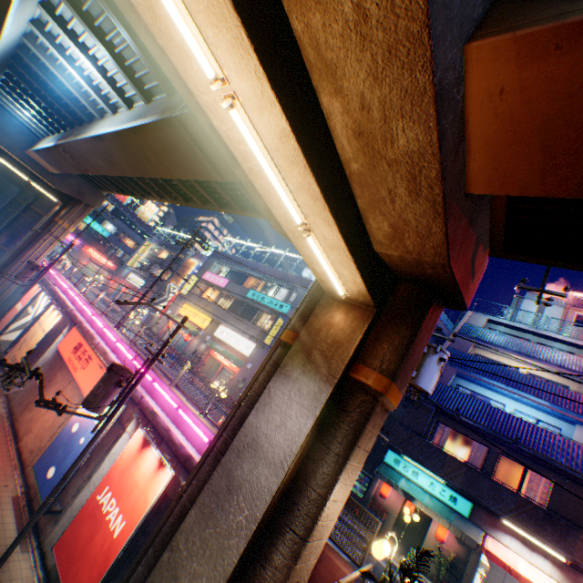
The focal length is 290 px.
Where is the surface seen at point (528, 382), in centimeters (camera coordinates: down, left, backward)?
(533, -1395, -1714)

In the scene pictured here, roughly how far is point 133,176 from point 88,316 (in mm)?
11265

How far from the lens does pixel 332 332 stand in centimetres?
709

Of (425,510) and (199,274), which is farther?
(199,274)

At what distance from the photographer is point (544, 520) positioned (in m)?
12.2

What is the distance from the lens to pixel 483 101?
3537 millimetres

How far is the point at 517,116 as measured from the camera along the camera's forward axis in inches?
136

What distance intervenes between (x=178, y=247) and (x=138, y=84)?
3983 centimetres

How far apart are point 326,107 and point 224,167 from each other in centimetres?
514

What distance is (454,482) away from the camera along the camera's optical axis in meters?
14.1

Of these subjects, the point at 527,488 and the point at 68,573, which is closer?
the point at 68,573

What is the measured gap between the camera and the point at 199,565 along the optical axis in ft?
18.5

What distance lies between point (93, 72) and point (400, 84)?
13250 millimetres

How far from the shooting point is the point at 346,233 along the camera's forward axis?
511 cm

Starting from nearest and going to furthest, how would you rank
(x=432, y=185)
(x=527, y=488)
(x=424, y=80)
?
(x=424, y=80)
(x=432, y=185)
(x=527, y=488)

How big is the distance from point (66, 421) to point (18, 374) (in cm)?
745

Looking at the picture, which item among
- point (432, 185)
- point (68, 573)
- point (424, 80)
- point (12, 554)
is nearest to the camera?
point (424, 80)

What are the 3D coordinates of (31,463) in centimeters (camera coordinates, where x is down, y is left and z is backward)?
(804, 1217, -1364)

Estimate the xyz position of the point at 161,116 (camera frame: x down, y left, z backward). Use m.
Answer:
(-4.92, 3.64, -8.18)

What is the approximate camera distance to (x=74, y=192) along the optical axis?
1038 inches

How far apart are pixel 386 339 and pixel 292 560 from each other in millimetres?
4658

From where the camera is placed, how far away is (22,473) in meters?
13.4
